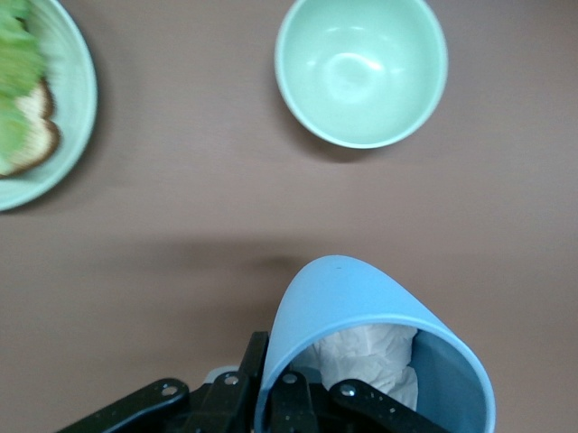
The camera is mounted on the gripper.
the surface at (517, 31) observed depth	0.34m
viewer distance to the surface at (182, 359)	0.33m
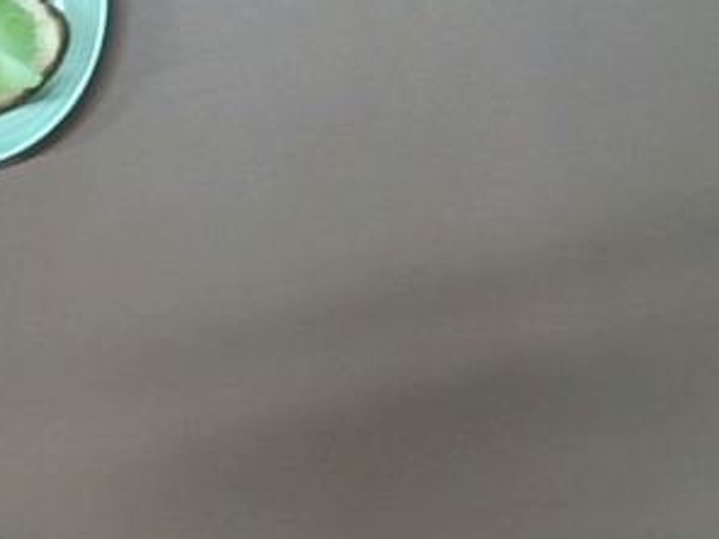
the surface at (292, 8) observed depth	0.54m
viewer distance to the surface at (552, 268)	0.57m
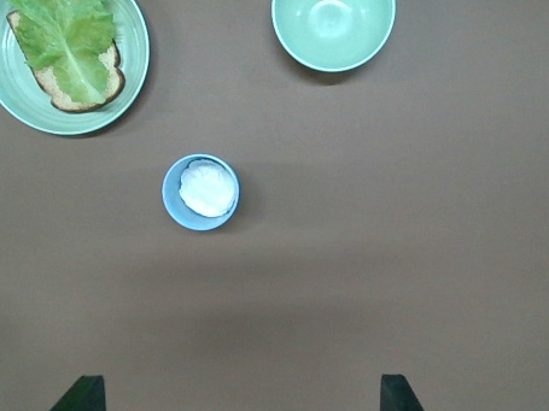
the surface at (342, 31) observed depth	0.55m
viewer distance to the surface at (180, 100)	0.57m
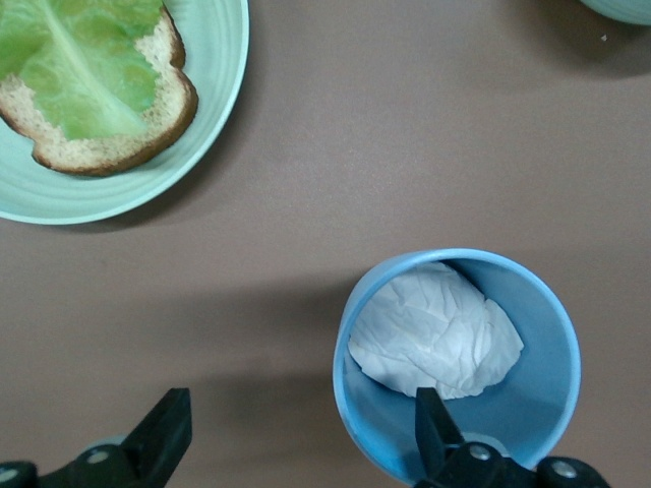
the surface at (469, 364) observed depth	0.18m
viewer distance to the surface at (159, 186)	0.19m
